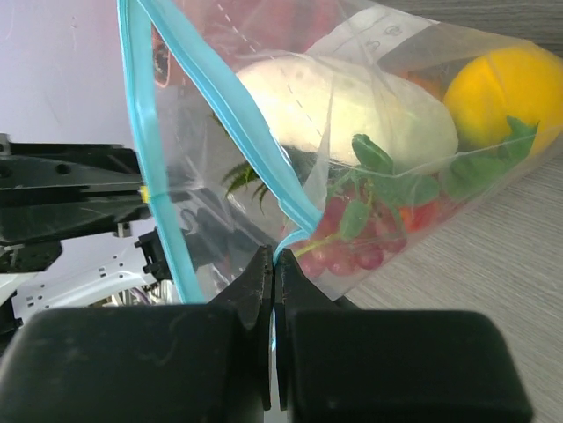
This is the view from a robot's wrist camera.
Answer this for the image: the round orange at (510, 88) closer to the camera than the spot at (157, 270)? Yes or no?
Yes.
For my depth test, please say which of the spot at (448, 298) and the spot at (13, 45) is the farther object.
The spot at (13, 45).
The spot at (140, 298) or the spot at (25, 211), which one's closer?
The spot at (25, 211).
